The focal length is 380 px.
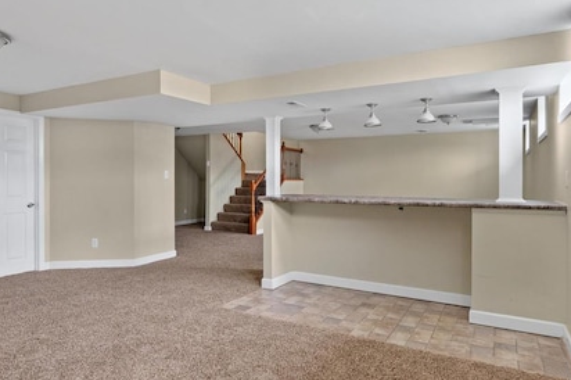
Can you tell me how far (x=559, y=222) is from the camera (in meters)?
2.84

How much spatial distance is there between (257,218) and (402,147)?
3566mm

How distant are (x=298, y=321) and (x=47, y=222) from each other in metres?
3.82

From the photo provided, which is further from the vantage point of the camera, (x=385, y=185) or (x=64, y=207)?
(x=385, y=185)

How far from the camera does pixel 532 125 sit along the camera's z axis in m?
4.75

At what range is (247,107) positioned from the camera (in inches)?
165

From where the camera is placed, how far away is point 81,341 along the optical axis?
2.85 m

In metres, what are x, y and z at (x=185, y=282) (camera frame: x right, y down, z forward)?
(-1.16, 1.07, 4.48)

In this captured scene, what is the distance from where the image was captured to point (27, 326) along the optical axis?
3154mm

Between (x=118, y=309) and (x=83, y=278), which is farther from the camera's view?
(x=83, y=278)

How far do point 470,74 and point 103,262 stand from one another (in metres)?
4.93

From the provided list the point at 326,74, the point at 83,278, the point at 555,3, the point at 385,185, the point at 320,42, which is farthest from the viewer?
the point at 385,185

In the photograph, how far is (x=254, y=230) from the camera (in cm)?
825

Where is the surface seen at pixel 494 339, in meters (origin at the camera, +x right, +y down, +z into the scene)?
(1.58, 1.13, 2.86)

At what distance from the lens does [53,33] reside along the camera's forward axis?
2.71 metres

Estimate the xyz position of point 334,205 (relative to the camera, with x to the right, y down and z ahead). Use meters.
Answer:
(0.58, 0.18, 4.43)

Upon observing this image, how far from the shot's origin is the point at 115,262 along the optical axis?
5292 millimetres

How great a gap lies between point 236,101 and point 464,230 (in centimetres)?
262

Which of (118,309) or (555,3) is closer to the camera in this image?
(555,3)

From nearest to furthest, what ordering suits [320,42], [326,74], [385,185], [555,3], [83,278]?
[555,3] < [320,42] < [326,74] < [83,278] < [385,185]

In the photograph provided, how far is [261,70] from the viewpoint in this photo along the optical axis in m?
3.53

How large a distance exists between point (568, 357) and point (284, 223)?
9.35 ft

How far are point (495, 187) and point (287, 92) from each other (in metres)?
5.60
